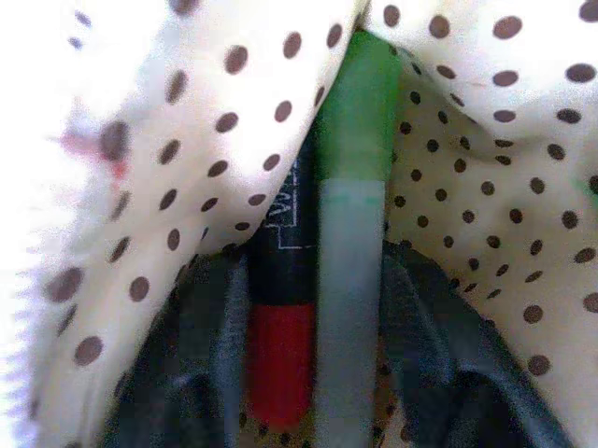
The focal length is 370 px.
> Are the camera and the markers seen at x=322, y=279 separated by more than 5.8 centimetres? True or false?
True.
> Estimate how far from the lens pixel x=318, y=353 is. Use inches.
3.6 inches.
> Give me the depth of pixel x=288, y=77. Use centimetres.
6.4 centimetres.
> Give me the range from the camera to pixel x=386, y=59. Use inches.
3.1 inches.
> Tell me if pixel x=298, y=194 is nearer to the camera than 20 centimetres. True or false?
True.
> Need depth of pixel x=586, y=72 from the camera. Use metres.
0.063 metres.
